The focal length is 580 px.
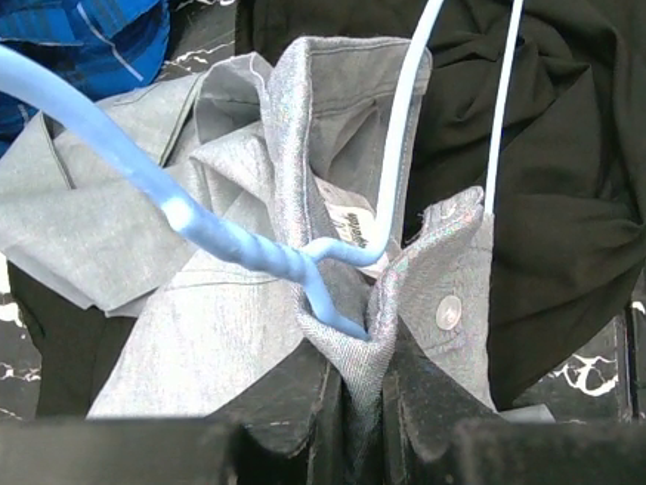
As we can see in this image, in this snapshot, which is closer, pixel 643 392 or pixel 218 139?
pixel 218 139

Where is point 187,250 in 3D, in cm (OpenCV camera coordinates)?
(-9.1, 0.6, 40.2)

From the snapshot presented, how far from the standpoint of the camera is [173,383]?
302 mm

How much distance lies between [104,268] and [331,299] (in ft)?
1.027

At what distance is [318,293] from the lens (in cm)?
10.5

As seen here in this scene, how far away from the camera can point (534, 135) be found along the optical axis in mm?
364

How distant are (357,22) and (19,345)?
1.134ft

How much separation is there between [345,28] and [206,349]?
0.250 meters

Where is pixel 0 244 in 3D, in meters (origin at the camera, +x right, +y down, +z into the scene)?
(-0.206, 0.002, 0.388)

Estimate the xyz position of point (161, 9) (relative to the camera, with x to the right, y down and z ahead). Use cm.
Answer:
(-12.0, -17.4, 44.5)

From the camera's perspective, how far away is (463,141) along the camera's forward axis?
1.215ft

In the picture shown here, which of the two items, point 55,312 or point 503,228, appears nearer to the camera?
point 503,228

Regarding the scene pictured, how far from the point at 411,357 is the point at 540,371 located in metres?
0.306

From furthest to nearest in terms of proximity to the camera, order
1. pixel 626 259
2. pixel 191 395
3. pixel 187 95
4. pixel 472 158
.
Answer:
1. pixel 187 95
2. pixel 472 158
3. pixel 626 259
4. pixel 191 395

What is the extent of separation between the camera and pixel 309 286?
10.4cm

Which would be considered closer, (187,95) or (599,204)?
(599,204)

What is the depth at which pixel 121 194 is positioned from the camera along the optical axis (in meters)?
0.403

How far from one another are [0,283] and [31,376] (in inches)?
2.86

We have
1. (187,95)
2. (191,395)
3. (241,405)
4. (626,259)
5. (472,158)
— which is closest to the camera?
(241,405)

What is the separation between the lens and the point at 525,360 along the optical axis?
372 mm

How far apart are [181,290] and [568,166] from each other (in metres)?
0.246

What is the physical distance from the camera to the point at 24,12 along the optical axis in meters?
0.422

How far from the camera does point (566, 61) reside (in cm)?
37.8
